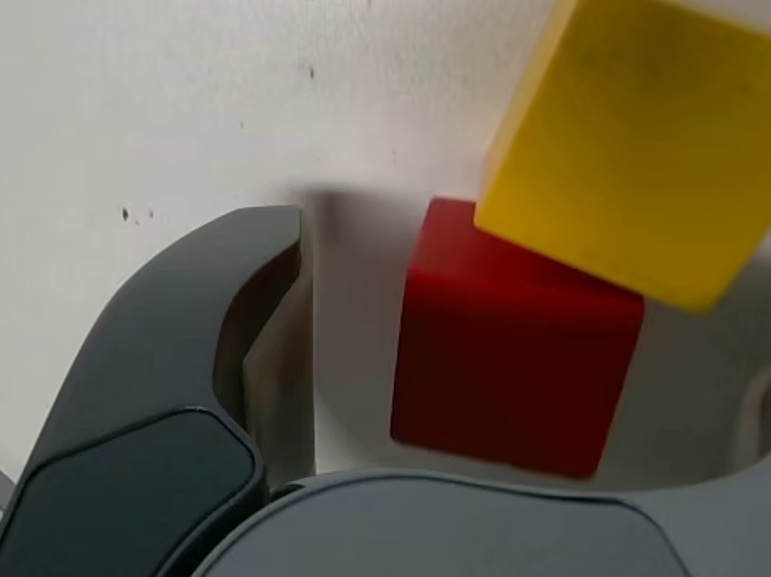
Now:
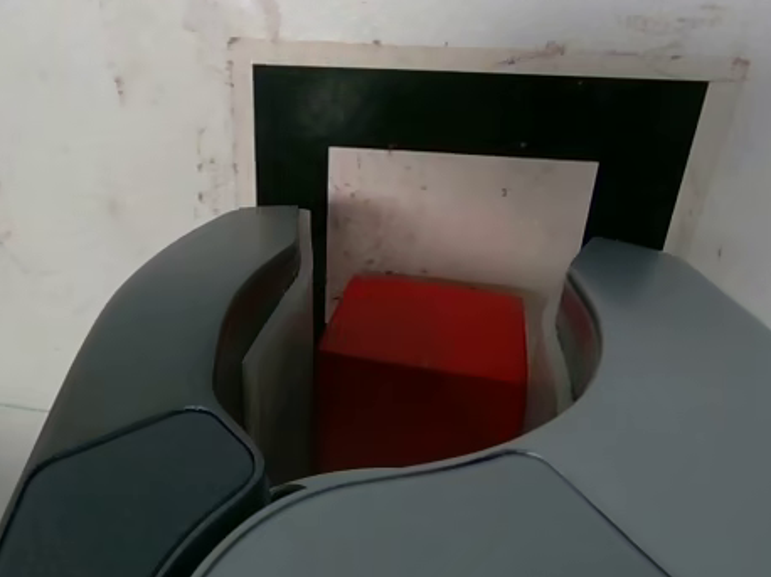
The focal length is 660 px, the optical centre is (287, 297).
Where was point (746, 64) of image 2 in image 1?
out of view
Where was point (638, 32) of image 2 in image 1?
out of view
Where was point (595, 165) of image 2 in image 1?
out of view
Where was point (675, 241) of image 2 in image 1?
out of view
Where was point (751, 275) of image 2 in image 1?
out of view
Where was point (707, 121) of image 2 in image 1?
out of view
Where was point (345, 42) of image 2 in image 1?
out of view
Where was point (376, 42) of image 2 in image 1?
out of view
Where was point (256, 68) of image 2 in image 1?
out of view
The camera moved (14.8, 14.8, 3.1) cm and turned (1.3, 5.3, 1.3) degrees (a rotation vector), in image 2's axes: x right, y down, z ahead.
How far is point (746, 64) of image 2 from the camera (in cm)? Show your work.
In image 1: out of view, so can't triangulate
Estimated depth ~ 13.2 cm
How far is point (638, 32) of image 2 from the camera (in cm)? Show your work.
In image 1: out of view, so can't triangulate
Estimated depth ~ 13.3 cm
